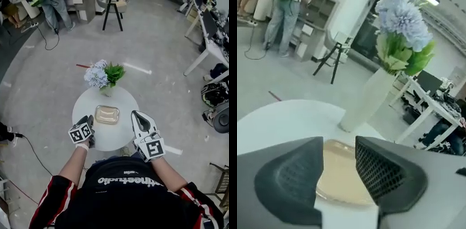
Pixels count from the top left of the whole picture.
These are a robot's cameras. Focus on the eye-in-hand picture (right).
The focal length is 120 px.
Of point (364, 18) and the white vase @ (365, 100), which one is farther from the camera? Tell me briefly.
Answer:
Point (364, 18) is the more distant one.
Give me the depth of the table @ (272, 124). (Unit: meters) Tell me briefly.
Answer:
About 0.26 metres.
What's the camera depth reading for point (262, 39) (meters)? Tell me briefly.
Answer:
1.67 metres, roughly.
Verify: point (335, 48) has smaller depth from the camera than point (323, 50).
Answer:
Yes.
What depth would a depth sensor at the camera report for point (248, 79) (meters)? Tell me briefly.
Answer:
Maybe 1.09 metres.
